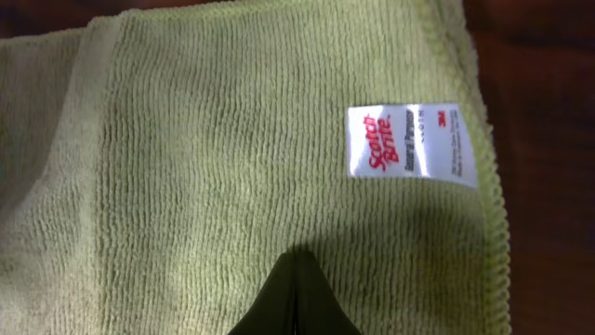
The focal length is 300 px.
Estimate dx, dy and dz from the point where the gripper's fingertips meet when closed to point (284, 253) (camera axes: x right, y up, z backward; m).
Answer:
(-0.003, 0.008, 0.002)

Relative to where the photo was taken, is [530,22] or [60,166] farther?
[60,166]

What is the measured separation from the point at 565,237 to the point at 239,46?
0.118 meters

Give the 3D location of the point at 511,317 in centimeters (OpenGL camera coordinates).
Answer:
(6.3, -4.4, -8.7)

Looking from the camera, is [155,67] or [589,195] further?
[155,67]

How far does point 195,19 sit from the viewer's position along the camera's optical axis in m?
0.112

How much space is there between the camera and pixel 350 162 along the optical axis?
0.096 m

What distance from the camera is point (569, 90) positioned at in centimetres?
8.8

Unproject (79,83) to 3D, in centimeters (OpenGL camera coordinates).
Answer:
(-8.4, 3.2, -11.7)

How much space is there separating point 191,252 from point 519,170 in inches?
4.19

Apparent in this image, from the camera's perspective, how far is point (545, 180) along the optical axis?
0.288 feet

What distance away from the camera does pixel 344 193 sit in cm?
9.6

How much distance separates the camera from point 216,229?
0.332 ft

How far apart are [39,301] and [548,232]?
17.0 centimetres

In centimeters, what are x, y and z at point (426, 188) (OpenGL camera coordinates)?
(4.0, -0.7, -9.1)

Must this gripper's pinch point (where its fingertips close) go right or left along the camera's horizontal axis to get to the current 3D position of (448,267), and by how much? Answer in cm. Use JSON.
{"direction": "right", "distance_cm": 4.5}

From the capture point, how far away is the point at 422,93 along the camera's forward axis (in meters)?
0.093

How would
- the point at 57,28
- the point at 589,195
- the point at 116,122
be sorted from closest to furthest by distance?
the point at 589,195, the point at 116,122, the point at 57,28

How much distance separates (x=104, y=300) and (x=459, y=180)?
0.402 ft

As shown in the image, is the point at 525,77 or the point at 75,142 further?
the point at 75,142

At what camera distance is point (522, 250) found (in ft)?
0.288

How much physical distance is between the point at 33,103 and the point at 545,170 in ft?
0.612

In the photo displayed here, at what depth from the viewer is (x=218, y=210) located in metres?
0.102

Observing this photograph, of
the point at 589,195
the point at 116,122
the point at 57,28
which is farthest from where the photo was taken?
the point at 57,28

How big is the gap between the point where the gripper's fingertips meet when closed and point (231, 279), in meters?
0.021

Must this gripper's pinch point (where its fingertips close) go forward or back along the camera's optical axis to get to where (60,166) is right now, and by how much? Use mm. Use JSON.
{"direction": "forward", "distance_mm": 18}

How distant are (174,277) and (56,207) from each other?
53 millimetres
